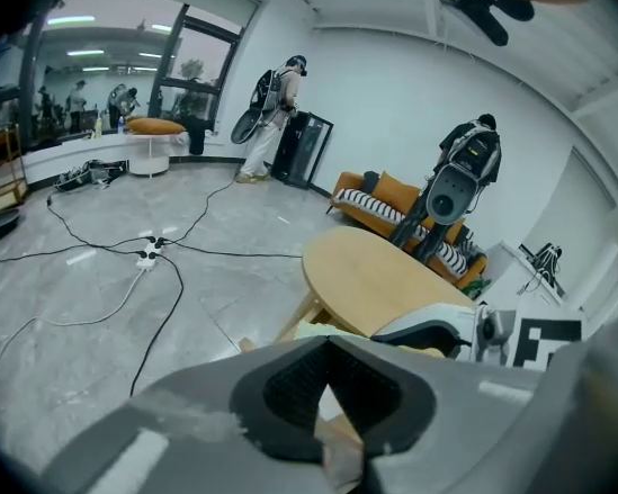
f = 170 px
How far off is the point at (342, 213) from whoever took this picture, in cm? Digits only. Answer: 222
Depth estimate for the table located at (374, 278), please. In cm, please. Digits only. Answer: 43
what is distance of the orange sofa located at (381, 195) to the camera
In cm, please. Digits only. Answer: 186
